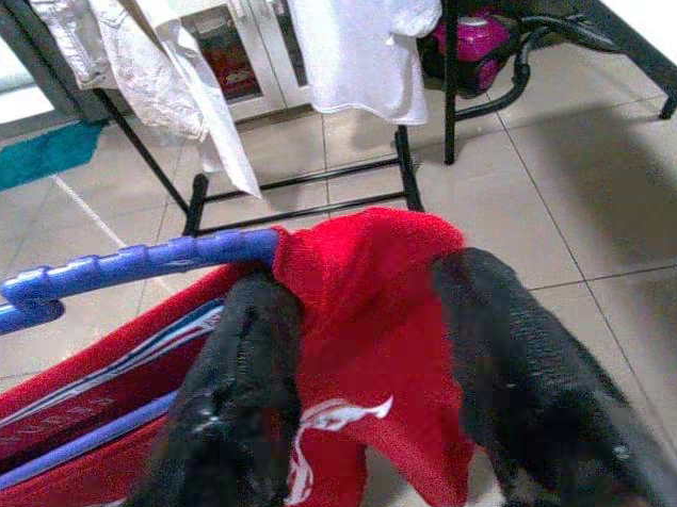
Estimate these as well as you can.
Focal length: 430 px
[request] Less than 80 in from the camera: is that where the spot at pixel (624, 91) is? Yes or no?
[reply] Yes
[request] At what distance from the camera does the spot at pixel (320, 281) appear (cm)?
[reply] 9.0 cm
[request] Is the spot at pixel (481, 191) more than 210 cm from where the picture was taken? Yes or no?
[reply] No
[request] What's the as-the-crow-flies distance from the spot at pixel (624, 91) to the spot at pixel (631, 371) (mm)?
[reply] 787 mm
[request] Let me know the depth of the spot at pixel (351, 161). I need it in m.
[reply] 1.252 m
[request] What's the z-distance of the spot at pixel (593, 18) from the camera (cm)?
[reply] 29.8 cm
